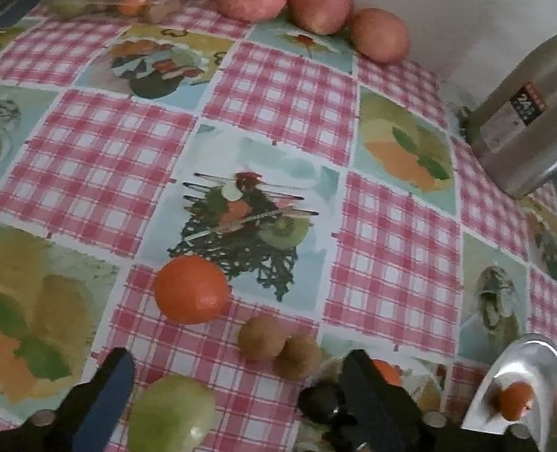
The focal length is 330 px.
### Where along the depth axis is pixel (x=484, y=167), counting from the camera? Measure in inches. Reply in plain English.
Depth: 12.9 in.

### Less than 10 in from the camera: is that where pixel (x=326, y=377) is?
Yes.

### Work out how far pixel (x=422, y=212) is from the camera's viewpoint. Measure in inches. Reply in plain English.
I'd say 10.4 in.

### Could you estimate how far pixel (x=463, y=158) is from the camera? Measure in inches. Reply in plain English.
Around 12.5 in.

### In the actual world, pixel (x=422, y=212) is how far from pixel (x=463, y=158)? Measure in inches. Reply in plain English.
The distance is about 4.7 in.

